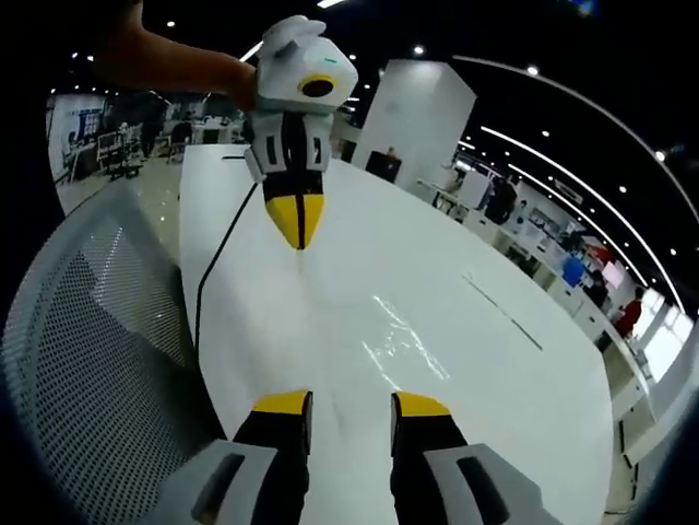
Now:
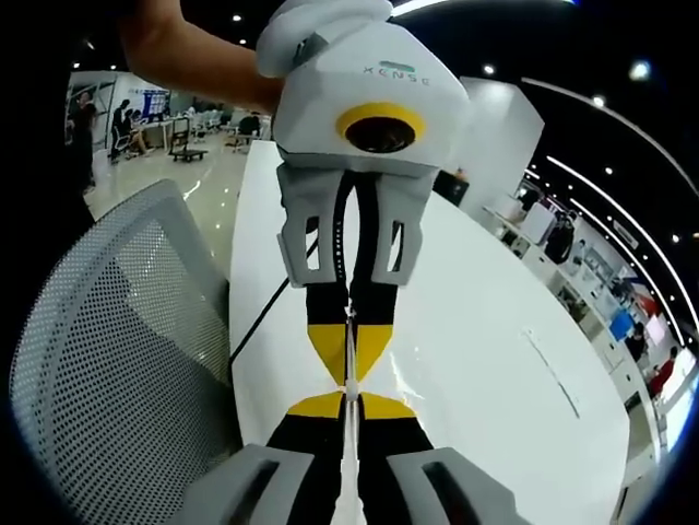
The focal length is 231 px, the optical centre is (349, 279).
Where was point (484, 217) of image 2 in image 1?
[420, 190]
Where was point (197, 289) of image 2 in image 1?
[151, 273]
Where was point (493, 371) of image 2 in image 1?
[438, 311]
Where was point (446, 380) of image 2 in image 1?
[390, 321]
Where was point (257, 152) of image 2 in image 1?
[192, 155]
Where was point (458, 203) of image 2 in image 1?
[392, 180]
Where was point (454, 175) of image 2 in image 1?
[386, 154]
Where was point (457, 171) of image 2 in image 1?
[388, 150]
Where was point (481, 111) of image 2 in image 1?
[408, 90]
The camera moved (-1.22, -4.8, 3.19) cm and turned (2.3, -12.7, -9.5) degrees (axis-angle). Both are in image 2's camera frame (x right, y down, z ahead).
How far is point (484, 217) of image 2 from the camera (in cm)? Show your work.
In image 1: (420, 190)
Lens distortion: too large to triangulate
Estimated depth ≈ 229.7 cm
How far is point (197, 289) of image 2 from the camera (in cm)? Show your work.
In image 1: (151, 273)
Lens distortion: too large to triangulate
Estimated depth ≈ 24.1 cm
